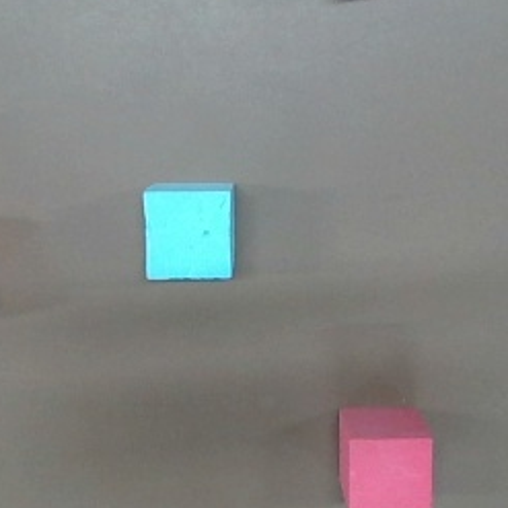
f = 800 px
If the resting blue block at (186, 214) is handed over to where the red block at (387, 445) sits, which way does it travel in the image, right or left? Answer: Right.
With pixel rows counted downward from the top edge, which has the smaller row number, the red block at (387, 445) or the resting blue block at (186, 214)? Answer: The resting blue block.
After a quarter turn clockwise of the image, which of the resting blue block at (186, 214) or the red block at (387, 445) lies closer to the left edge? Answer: The red block.
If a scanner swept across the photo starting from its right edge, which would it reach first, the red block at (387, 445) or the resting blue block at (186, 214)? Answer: The red block.
